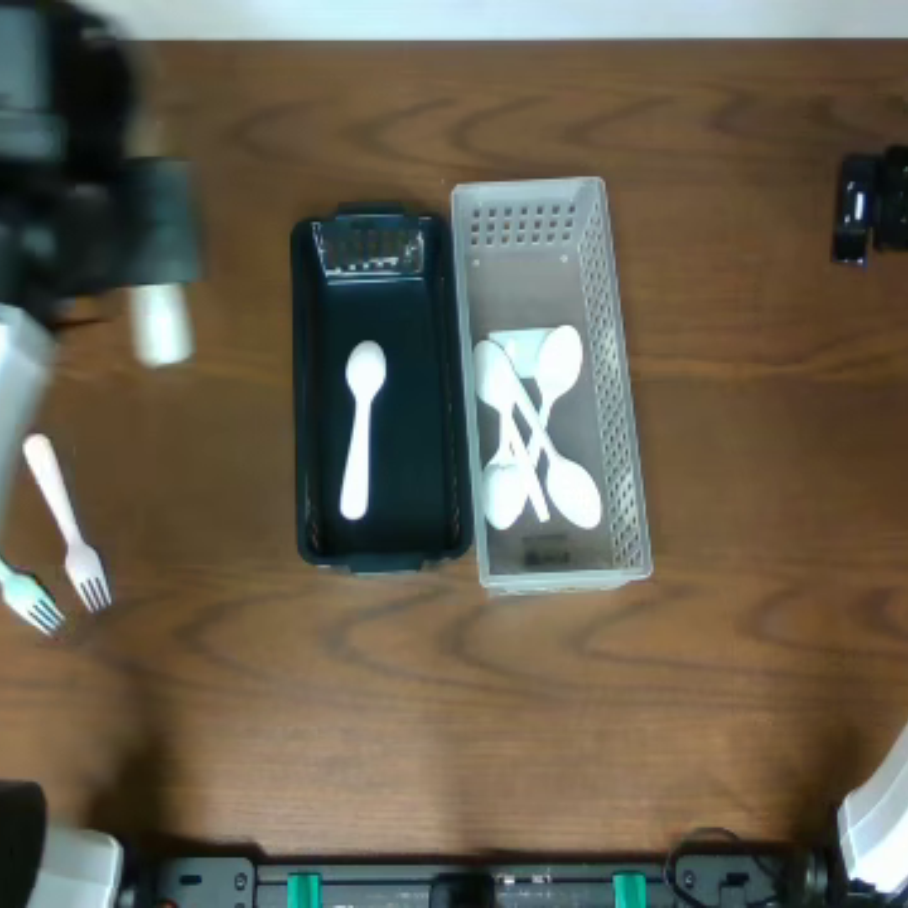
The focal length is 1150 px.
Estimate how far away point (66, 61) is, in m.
0.503
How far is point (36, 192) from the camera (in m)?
0.448
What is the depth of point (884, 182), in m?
0.694
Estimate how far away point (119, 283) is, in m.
0.619
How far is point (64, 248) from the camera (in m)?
0.469
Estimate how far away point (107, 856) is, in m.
0.671
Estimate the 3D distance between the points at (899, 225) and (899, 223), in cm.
0.2
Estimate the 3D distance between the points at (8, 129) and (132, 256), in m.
0.129
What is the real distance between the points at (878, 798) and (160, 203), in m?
0.521
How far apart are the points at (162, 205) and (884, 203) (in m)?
0.425
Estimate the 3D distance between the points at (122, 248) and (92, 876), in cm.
35.2
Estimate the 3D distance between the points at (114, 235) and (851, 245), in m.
0.448
